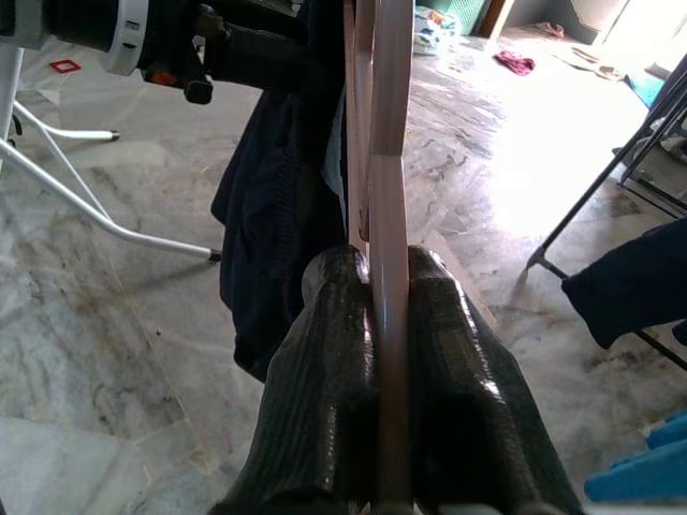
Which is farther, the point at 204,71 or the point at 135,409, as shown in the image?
the point at 135,409

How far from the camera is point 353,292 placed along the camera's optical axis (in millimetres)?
69

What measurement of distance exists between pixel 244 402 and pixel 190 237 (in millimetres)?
436

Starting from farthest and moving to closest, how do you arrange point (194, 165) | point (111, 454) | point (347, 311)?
point (194, 165) > point (111, 454) > point (347, 311)

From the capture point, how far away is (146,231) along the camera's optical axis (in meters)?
1.042

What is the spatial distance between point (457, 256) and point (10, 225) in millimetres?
1094

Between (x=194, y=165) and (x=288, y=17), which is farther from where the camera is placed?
(x=194, y=165)

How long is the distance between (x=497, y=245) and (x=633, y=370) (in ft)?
1.479

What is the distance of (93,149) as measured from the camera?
1.210 meters

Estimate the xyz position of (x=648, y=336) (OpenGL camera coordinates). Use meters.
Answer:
(0.770, -0.213, -1.094)

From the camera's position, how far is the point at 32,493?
2.193 ft

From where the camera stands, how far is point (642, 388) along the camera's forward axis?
1003mm

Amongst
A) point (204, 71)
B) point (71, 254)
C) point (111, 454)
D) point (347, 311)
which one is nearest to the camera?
point (347, 311)

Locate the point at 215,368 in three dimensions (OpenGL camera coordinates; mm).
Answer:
(-252, -229, -853)

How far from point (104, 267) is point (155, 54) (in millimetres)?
862

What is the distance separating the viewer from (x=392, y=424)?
6.4 centimetres

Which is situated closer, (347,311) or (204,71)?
(347,311)

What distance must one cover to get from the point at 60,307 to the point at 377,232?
99.8cm

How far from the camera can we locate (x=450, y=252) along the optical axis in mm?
1200

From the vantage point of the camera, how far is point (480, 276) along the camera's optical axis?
3.806 feet

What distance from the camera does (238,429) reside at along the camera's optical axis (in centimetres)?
78.6

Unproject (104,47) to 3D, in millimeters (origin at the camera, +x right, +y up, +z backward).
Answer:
(-120, 102, -218)

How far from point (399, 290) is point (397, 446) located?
0.92 inches
